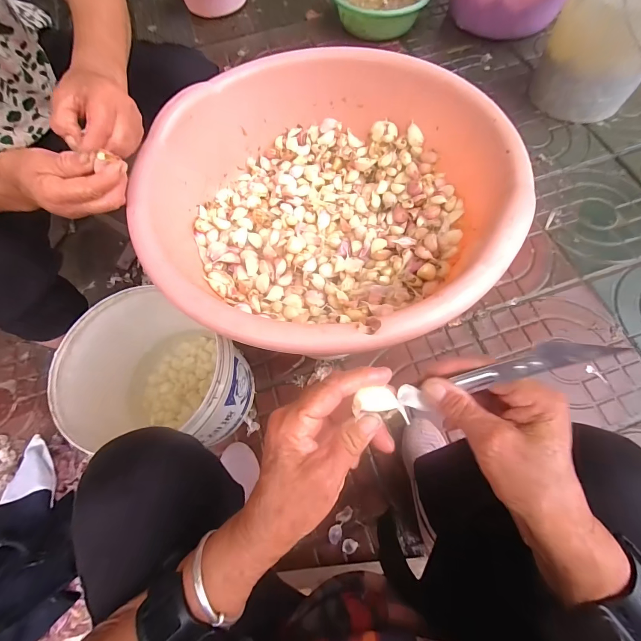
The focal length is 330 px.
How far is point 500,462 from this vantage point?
20.2cm

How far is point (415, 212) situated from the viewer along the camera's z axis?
495 mm

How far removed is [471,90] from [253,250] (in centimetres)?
36.1

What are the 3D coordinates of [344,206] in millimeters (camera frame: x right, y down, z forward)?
(38, -180, 525)

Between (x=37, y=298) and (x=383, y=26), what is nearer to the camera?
(x=37, y=298)

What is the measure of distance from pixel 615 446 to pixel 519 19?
132.7 cm

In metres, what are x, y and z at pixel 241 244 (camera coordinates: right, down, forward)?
(-0.117, -0.113, 0.492)

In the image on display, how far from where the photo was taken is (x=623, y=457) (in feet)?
0.91

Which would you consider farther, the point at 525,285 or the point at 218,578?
the point at 525,285

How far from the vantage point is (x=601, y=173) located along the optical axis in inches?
35.58

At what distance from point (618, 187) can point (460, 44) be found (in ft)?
2.40

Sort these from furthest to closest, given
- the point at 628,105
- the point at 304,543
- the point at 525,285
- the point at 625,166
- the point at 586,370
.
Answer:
the point at 628,105
the point at 625,166
the point at 525,285
the point at 586,370
the point at 304,543

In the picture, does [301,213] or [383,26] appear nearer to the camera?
[301,213]

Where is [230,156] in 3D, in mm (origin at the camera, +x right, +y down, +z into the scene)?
(-145, -265, 536)

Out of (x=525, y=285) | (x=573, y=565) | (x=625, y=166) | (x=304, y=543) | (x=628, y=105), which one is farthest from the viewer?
(x=628, y=105)

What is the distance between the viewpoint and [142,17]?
49.56 inches

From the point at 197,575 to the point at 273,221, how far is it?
0.44 metres

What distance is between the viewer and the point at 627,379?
69.8cm

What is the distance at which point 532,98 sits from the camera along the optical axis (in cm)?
101.3

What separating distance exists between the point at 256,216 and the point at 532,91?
3.426 feet

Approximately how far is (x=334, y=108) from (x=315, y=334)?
42.7 centimetres

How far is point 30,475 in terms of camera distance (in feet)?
2.06

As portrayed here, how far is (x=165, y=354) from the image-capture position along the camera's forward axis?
701 mm
